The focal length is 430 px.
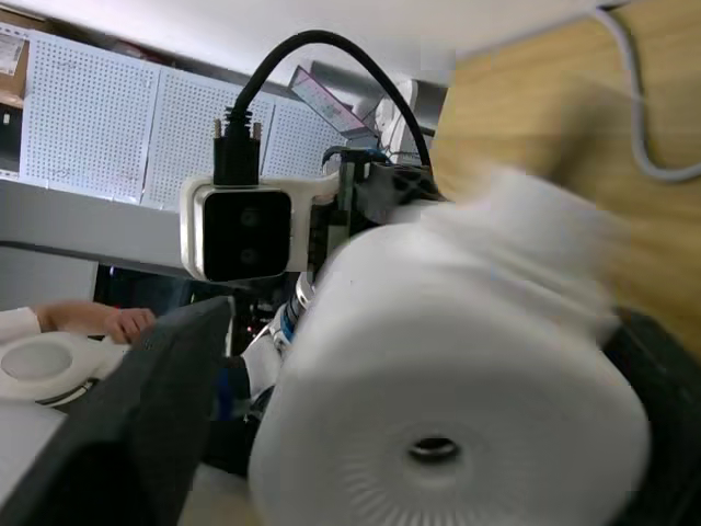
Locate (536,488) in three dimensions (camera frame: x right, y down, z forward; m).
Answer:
(0.032, 0.038, 0.073)

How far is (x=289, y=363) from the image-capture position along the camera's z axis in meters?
0.076

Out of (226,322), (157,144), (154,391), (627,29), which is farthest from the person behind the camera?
(157,144)

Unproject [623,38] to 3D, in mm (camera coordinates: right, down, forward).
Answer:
(218, -181, 332)

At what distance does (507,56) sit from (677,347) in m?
0.517

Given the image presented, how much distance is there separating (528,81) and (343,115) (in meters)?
0.600

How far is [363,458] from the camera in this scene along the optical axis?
0.076 meters

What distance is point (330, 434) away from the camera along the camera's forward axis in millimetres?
73

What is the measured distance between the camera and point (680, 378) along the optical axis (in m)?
0.066

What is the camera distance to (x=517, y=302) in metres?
0.070

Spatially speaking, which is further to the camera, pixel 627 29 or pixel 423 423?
pixel 627 29

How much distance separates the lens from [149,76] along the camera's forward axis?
136.4cm

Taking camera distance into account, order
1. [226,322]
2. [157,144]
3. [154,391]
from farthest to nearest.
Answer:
[157,144]
[226,322]
[154,391]

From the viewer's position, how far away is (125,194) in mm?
1477

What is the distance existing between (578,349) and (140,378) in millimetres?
69

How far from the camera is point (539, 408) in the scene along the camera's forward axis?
6.7cm

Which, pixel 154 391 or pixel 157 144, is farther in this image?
pixel 157 144

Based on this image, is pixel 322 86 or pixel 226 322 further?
pixel 322 86

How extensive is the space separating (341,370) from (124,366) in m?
0.035

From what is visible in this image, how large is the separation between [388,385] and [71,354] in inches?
13.98

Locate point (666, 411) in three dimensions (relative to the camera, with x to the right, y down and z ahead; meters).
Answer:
(0.050, 0.023, 0.067)

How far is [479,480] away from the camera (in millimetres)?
76

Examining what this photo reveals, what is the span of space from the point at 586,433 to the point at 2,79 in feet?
5.703
